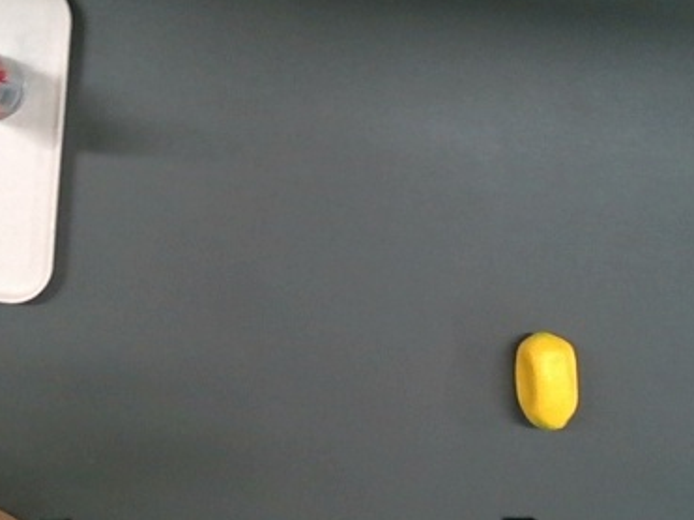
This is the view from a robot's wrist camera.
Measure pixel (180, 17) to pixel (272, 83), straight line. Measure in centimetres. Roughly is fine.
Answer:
about 9cm
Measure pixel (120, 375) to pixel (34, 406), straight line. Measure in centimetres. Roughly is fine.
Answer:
about 8cm
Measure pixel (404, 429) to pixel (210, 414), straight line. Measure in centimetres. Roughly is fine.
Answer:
about 17cm
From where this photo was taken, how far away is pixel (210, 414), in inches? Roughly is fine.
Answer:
about 25in
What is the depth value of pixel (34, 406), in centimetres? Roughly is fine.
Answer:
about 62cm
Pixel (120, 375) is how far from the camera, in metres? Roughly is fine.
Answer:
about 0.62m
